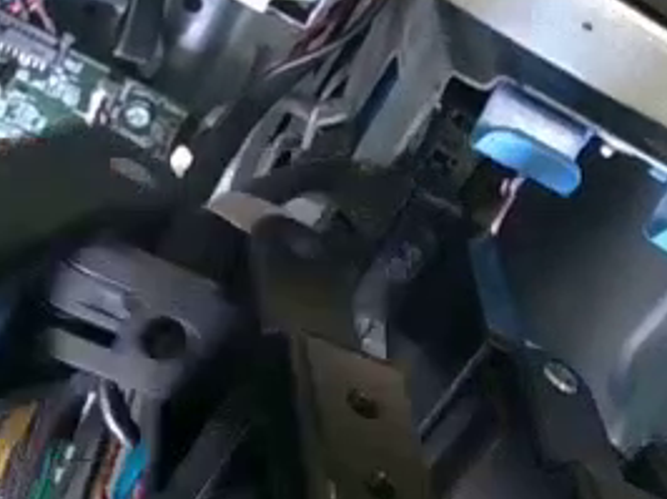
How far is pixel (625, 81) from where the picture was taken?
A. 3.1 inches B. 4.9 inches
B
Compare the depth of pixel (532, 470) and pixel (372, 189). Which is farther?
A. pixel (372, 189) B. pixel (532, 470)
A
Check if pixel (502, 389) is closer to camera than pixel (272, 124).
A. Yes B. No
A
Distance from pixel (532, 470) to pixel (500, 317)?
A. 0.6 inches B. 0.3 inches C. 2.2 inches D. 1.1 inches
D
